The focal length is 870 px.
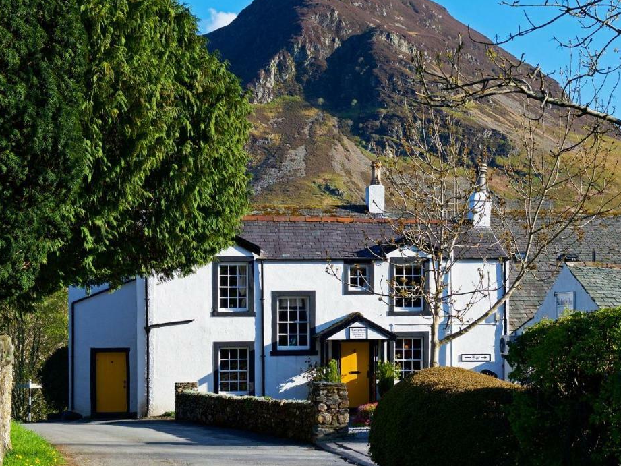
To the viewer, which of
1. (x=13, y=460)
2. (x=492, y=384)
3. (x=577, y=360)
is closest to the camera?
(x=577, y=360)

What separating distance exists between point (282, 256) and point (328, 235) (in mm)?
1869

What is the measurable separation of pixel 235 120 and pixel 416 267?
13.7 metres

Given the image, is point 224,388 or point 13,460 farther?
point 224,388

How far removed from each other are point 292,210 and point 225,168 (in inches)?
559

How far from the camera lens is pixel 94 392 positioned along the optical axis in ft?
102

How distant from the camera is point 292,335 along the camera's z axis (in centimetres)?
2920

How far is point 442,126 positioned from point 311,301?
27.5ft

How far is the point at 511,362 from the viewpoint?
9960 mm

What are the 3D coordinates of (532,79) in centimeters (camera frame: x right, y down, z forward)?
(201, -139, 776)

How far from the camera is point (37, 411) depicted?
36.8 m

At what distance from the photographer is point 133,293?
30707 millimetres

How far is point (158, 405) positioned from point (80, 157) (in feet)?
56.2

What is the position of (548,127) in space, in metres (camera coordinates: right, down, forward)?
(6.78, -3.02, 24.42)

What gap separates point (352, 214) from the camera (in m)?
32.1

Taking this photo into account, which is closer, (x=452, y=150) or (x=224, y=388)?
(x=452, y=150)

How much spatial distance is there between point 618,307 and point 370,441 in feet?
16.4

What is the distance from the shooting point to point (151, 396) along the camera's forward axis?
2863 cm

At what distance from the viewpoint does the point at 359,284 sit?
2948 cm

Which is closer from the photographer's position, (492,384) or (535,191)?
(492,384)

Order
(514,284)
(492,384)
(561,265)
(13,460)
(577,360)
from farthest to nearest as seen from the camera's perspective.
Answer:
(561,265) > (514,284) > (13,460) > (492,384) > (577,360)

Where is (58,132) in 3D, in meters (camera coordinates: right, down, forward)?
(-3.62, -1.44, 12.65)

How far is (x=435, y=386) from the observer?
35.5 feet
